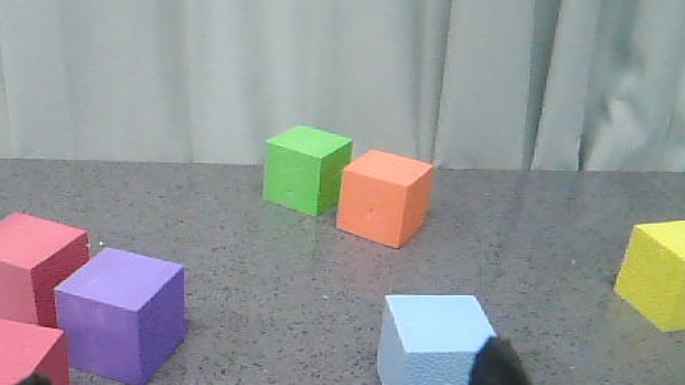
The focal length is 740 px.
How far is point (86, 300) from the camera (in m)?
0.46
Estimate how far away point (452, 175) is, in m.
0.79
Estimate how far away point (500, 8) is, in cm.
71.7
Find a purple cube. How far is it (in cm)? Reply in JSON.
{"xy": [119, 315], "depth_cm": 45.5}
